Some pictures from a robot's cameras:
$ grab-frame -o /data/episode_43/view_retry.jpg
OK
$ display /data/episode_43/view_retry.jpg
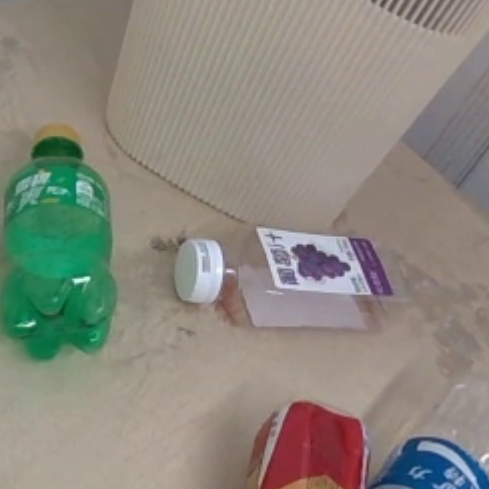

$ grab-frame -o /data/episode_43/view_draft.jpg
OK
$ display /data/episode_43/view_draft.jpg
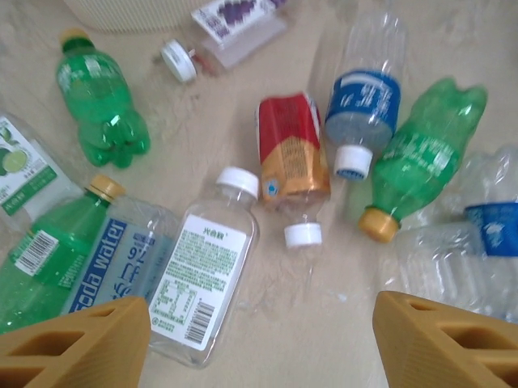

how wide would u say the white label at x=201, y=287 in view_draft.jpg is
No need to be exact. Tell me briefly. Just about 52 mm.
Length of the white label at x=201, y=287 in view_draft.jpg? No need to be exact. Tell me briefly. Around 91 mm long.
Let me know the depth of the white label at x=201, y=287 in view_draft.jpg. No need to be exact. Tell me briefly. Around 244 mm.
